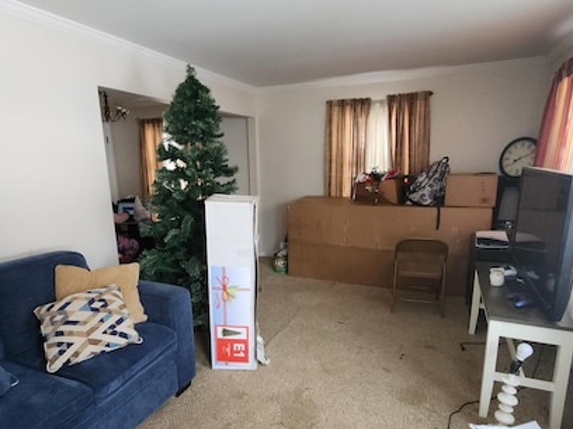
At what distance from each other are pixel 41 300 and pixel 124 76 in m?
1.74

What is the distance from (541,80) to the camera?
380 centimetres

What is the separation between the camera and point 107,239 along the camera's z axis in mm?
2682

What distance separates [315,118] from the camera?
4.61m

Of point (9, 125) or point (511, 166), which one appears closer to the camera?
point (9, 125)

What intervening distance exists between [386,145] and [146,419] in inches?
145

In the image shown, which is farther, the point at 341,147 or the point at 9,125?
the point at 341,147

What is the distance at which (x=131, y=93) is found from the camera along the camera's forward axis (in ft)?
9.34

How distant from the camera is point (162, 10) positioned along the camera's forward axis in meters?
2.22

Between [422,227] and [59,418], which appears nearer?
[59,418]

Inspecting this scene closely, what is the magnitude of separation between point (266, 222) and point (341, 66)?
223cm

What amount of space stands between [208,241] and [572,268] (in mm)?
1927

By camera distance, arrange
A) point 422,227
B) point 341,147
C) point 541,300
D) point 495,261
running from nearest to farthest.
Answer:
point 541,300, point 495,261, point 422,227, point 341,147

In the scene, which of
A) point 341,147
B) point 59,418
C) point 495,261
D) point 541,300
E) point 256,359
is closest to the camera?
point 59,418

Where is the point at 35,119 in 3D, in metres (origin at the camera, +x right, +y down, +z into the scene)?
(-1.50, -0.56, 2.17)

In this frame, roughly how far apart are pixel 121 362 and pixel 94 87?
6.11 ft

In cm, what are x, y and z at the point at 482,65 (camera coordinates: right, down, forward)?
(199, -150, 394)

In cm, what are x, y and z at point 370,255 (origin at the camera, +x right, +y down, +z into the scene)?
(90, 47, 396)

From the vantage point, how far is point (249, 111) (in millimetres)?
4679

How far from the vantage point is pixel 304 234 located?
4.24m

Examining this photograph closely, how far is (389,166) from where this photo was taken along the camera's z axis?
434 centimetres

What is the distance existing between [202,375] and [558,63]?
3.98 m

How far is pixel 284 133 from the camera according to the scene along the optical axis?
4.79 meters
